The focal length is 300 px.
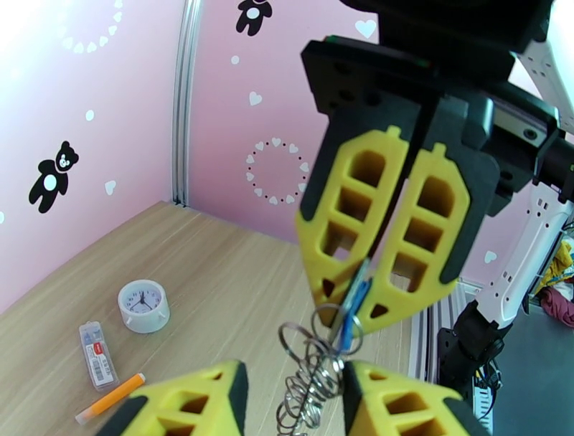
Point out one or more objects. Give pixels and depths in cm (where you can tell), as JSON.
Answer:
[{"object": "keyring", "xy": [308, 384]}, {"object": "desk", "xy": [215, 287], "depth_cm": 53.7}]

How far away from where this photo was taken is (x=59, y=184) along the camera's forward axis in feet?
1.492

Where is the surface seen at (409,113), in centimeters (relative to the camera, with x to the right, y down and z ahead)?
(3.5, -3.4, 8.2)

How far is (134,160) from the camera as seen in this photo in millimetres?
658

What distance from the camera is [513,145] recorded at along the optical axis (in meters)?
0.089

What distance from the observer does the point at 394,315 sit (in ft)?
0.272

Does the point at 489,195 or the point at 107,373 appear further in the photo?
the point at 107,373

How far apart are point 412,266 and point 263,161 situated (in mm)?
690

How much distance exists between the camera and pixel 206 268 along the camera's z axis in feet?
1.896

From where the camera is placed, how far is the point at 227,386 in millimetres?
71

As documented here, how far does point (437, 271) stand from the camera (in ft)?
0.257

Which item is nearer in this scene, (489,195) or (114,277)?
(489,195)

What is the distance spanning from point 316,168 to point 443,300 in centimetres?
62.0

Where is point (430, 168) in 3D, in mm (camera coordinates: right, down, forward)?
(39, -16, 78)

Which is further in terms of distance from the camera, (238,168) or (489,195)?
(238,168)

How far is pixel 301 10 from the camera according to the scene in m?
0.549

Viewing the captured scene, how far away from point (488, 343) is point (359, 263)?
39.1 cm

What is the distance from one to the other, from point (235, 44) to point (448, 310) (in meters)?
0.790
